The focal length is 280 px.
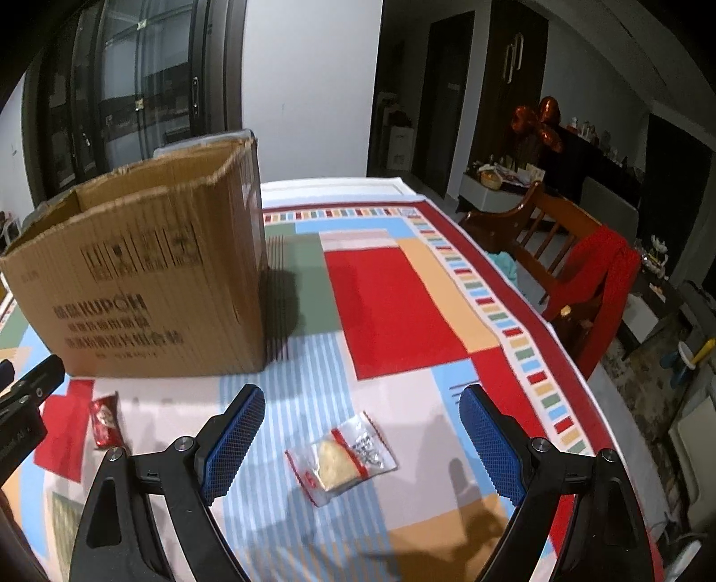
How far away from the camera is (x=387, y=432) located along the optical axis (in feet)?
0.598

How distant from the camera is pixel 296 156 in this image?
1113mm

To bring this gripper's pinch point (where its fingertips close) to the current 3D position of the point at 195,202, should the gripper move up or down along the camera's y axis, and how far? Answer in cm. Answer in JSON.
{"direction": "up", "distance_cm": 8.4}

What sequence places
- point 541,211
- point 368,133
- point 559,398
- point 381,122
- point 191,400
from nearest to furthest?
point 191,400 → point 559,398 → point 541,211 → point 368,133 → point 381,122

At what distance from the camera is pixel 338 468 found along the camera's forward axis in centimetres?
15.5

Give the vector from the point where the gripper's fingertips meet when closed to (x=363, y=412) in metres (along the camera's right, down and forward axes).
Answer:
(0.000, 0.035, 0.052)

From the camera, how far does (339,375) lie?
21.5cm

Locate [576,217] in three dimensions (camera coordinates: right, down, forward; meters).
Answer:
(0.487, -0.206, 0.462)

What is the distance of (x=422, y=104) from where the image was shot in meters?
2.513

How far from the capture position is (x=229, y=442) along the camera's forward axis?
0.249 ft

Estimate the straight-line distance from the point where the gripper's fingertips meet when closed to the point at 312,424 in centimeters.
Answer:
7.9

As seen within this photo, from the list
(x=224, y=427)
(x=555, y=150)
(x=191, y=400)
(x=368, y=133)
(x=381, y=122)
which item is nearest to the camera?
(x=224, y=427)

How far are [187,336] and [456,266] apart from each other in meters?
0.310

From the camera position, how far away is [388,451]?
0.165m

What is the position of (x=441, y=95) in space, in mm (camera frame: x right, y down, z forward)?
(843, -2248, 2185)

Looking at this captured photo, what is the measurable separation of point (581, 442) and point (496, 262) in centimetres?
51.0

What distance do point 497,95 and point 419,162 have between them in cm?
145.5

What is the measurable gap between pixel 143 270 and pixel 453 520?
24.0 centimetres

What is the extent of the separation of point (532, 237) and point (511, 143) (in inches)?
34.63

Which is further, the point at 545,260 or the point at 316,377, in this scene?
the point at 545,260

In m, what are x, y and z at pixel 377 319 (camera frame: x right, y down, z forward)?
(0.015, 0.011, 0.263)

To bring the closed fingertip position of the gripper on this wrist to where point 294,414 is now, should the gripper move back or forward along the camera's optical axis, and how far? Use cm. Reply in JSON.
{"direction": "forward", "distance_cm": 5.7}

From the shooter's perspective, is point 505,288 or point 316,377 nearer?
point 316,377

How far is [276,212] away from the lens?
1.387 ft

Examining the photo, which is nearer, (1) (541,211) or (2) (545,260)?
(1) (541,211)

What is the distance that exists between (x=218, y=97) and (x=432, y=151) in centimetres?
241.5

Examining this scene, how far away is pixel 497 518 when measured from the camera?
0.132 metres
